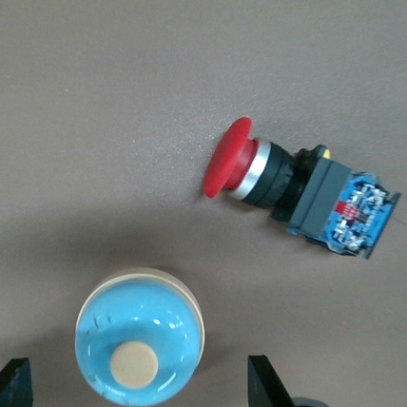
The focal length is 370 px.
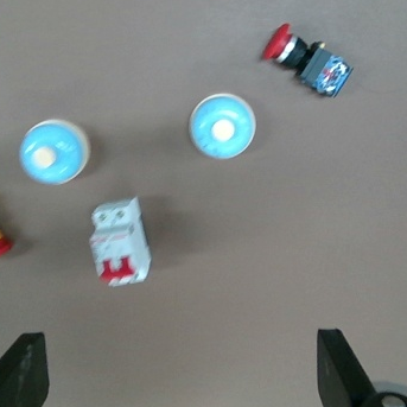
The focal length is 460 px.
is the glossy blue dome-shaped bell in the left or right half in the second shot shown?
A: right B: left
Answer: B
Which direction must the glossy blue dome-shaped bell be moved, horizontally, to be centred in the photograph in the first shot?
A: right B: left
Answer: A
